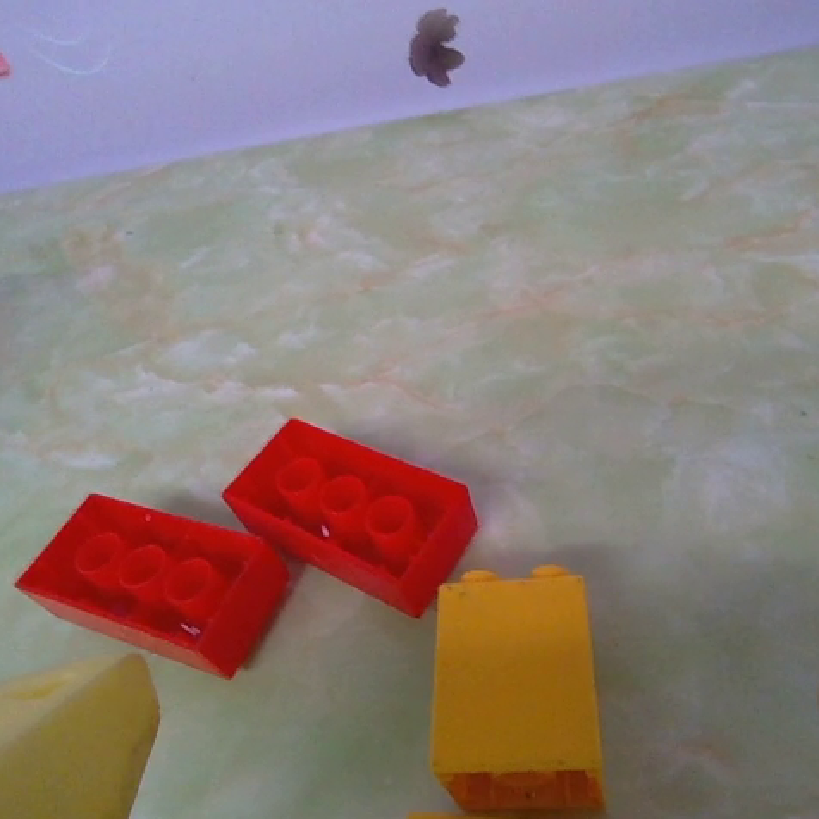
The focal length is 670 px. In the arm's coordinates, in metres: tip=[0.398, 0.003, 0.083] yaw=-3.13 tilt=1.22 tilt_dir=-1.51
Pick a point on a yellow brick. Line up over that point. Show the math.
Yellow brick: pixel (515, 689)
Spot straight below the gripper: (519, 767)
Offset right in the image ≈ 0.000 m
Offset up in the image ≈ 0.015 m
Image right, in the arm's axes = (cos(yaw), sin(yaw)) = (cos(-3.13), sin(-3.13)) = (-1.000, -0.012)
Image up, in the arm's axes = (-sin(yaw), cos(yaw)) = (0.012, -1.000)
Move = offset right × image right + offset up × image up = 0.000 × (-1.000, -0.012) + 0.015 × (0.012, -1.000) = (0.000, -0.015) m
New position = tip + move = (0.398, 0.003) + (0.000, -0.015) = (0.398, -0.012) m
Length of the move = √(0.000² + (-0.015)²) = 0.015 m
Lined up already (within 0.02 m)? 0.015 < 0.02, so yes
